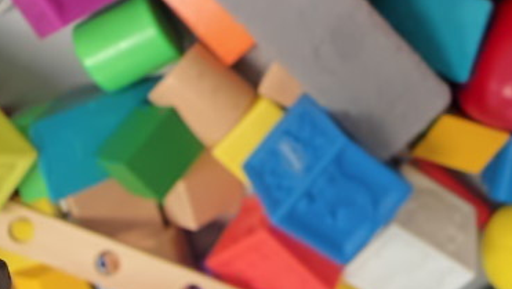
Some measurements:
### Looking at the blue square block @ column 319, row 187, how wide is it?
0.073 meters.

